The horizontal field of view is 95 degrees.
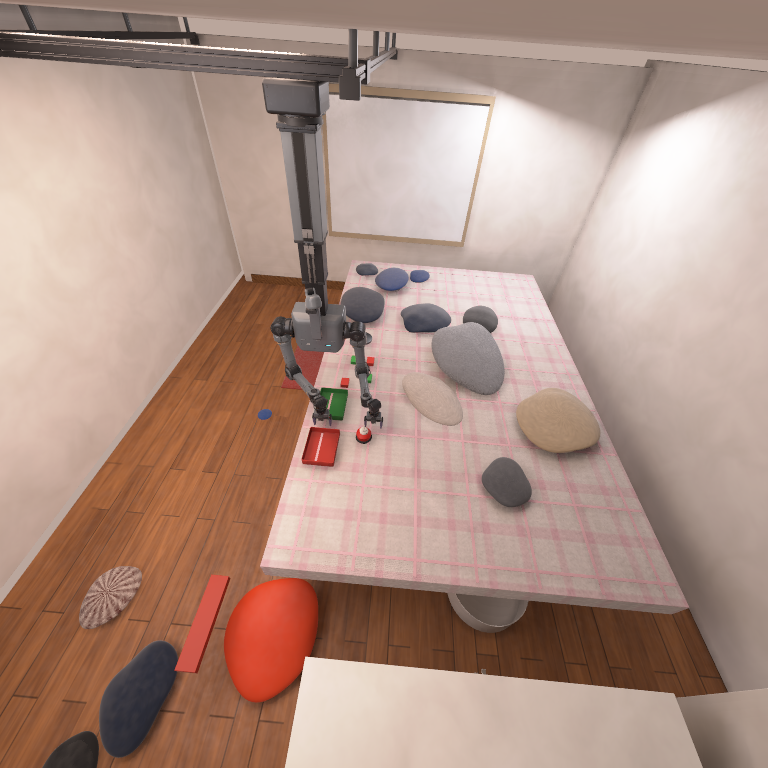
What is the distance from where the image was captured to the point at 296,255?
4.562 meters

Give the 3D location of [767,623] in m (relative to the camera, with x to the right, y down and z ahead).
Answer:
(2.006, 1.253, 1.827)

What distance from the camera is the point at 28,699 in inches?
71.77

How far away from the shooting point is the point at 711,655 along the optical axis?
210.8cm

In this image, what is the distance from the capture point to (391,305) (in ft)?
11.514

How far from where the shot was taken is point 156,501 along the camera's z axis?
2601mm

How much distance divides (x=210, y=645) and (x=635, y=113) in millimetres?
5417

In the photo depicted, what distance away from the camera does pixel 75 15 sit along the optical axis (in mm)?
2308

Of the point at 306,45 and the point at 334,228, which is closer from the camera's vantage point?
the point at 306,45

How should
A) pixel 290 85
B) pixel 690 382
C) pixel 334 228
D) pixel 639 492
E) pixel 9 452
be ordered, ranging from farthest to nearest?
pixel 334 228, pixel 639 492, pixel 690 382, pixel 9 452, pixel 290 85

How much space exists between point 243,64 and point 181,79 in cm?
305.5

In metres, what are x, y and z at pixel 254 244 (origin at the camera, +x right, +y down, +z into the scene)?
(-1.667, -1.796, 4.498)

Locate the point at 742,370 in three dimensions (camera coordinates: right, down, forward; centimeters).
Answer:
(212.8, -8.0, 207.3)

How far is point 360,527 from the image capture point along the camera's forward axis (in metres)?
1.925

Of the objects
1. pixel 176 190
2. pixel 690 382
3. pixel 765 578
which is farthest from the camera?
pixel 176 190

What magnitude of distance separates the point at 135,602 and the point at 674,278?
14.198 feet

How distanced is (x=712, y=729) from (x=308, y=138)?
3.295m

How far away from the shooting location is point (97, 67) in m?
2.500

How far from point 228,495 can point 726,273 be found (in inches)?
147.15

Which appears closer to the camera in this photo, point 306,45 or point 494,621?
point 494,621

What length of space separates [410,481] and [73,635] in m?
2.140

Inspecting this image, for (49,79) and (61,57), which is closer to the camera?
(61,57)

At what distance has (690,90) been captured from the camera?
8.696 feet
